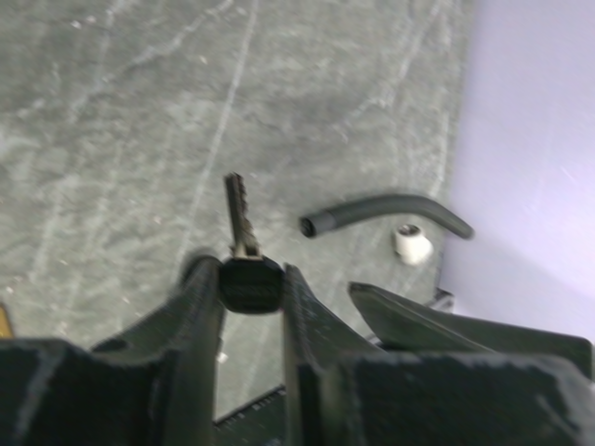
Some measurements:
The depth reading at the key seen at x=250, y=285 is 5.7 inches.
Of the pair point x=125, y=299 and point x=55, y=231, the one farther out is point x=125, y=299.
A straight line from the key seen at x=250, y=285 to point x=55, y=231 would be 7.5 inches long.
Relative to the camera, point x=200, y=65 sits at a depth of 12.2 inches.
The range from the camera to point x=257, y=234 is 15.3 inches.
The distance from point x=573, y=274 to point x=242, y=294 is 24.0 inches.
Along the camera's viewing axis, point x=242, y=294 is 5.7 inches out.
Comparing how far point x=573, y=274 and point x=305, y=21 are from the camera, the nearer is point x=305, y=21.
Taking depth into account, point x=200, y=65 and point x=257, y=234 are 6.3 inches apart.
